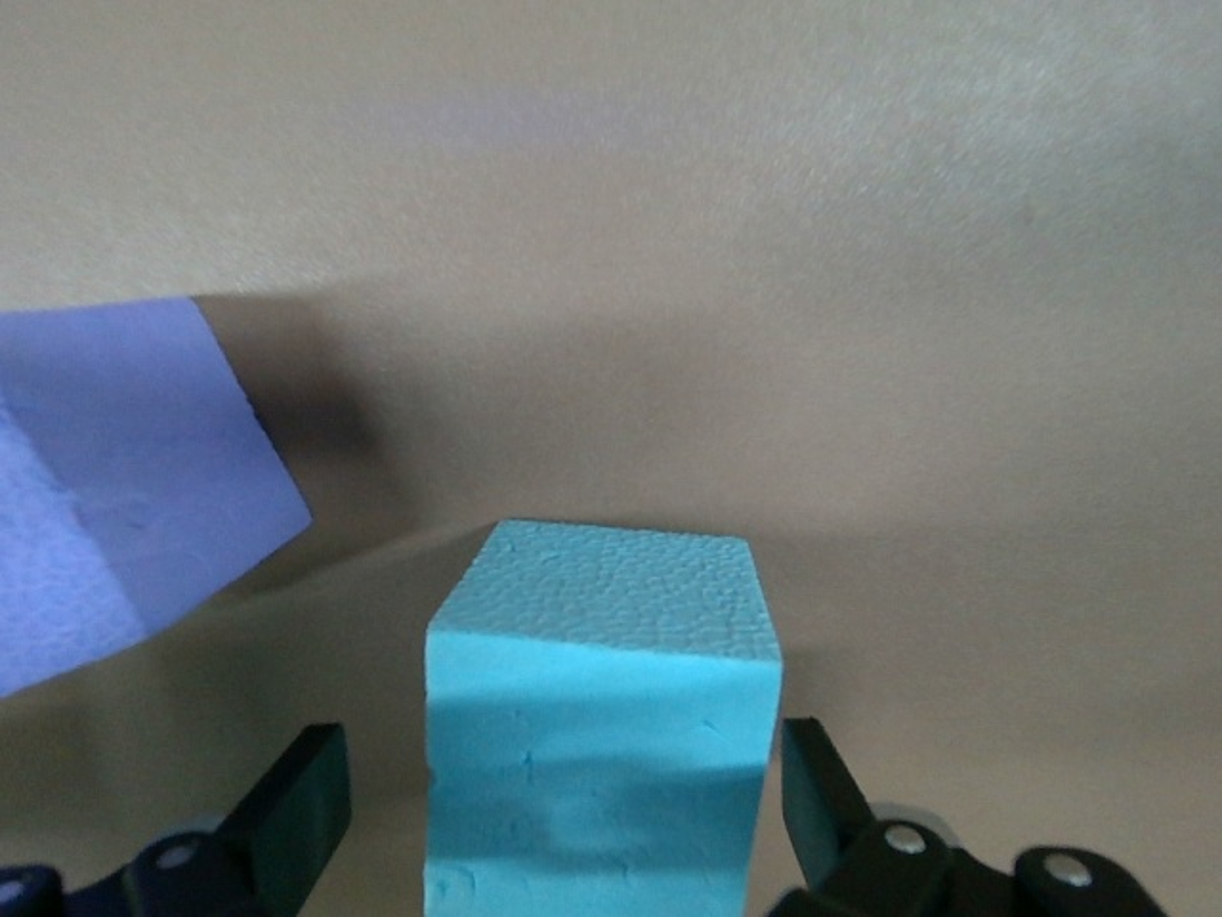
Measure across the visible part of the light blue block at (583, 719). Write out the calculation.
Physical span ≈ 5.7 cm
Opposite edges: (428, 719), (774, 719)
Span in pixels = 774 − 428 = 346 px
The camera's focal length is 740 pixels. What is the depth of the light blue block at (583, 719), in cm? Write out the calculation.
Depth = focal length × physical span ÷ span in pixels = 740 × 5.7 ÷ 346 = 12.2 cm
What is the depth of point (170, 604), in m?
0.130
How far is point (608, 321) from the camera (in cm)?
16.2
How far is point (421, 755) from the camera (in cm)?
19.3
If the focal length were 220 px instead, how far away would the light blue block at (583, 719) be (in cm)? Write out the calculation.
Depth = focal length × physical span ÷ span in pixels = 220 × 5.7 ÷ 346 = 3.6 cm
